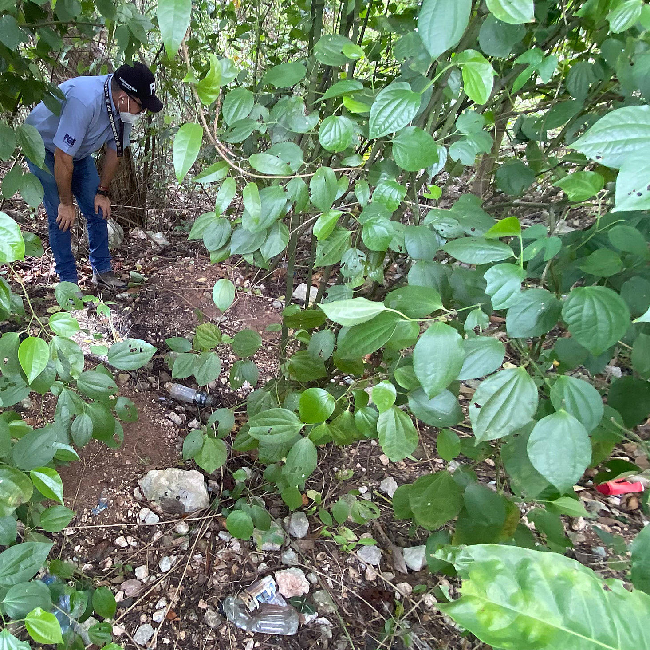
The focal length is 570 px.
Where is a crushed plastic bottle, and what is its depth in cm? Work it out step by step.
Pixel: (262, 617)
Endpoints: (222, 609), (297, 624)
Span in pixels = √((297 - 222)² + (624 - 609)²) = 76 px
Real span ≈ 20.3 cm
Distance = focal length · real span / span in pixels = 570 · 20.3 / 76 = 152.2 cm
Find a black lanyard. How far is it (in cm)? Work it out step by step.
Pixel: (112, 123)
Endpoints: (106, 80), (122, 157)
Span in pixels = √((122 - 106)² + (157 - 80)²) = 79 px
Real span ≈ 36.7 cm
Distance = focal length · real span / span in pixels = 570 · 36.7 / 79 = 264.8 cm
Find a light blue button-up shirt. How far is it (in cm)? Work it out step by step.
Pixel: (78, 118)
Endpoints: (43, 143), (110, 76)
Span in pixels = √((110 - 43)² + (143 - 76)²) = 95 px
Real span ≈ 40.4 cm
Distance = focal length · real span / span in pixels = 570 · 40.4 / 95 = 242.4 cm
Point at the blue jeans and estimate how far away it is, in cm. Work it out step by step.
Pixel: (86, 207)
Endpoints: (51, 151), (76, 281)
Span in pixels = √((76 - 51)² + (281 - 151)²) = 132 px
Real span ≈ 63.5 cm
Distance = focal length · real span / span in pixels = 570 · 63.5 / 132 = 274.2 cm
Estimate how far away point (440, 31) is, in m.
0.90
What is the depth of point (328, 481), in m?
1.83
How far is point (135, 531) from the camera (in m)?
1.72
